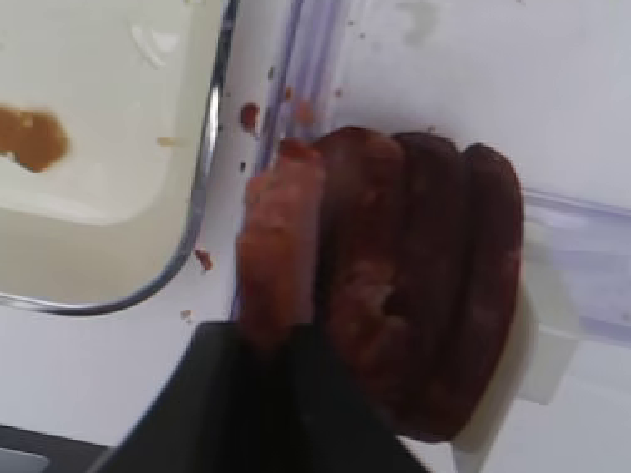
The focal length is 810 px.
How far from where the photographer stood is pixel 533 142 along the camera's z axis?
188 mm

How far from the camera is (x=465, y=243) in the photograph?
144 millimetres

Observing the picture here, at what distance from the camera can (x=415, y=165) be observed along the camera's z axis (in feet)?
0.494

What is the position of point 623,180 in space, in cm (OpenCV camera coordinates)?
(7.1, -1.3, 19.3)

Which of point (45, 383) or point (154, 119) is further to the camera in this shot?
point (45, 383)

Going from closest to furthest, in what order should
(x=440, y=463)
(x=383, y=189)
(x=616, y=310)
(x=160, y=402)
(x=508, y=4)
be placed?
(x=160, y=402)
(x=383, y=189)
(x=508, y=4)
(x=616, y=310)
(x=440, y=463)

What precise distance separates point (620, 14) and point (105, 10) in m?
0.110

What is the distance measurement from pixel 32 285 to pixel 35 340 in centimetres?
3.9

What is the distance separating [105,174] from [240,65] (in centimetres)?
4.2

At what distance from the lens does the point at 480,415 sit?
0.153 m

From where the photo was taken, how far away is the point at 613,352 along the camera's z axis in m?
0.216

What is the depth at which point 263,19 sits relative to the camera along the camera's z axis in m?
0.175

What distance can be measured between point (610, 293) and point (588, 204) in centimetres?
2.6

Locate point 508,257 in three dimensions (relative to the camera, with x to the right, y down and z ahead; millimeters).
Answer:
(34, 3, 146)

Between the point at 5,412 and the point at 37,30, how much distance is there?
0.112m

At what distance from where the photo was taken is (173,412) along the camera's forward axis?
92 millimetres

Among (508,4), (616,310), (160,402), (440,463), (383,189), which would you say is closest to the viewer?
(160,402)

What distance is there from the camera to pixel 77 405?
0.746ft

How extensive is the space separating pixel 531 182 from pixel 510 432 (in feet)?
0.244

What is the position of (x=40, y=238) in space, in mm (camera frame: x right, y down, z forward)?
(-66, 1, 193)

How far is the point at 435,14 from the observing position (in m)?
0.174

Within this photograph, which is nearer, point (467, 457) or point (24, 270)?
point (467, 457)

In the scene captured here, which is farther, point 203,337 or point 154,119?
point 154,119
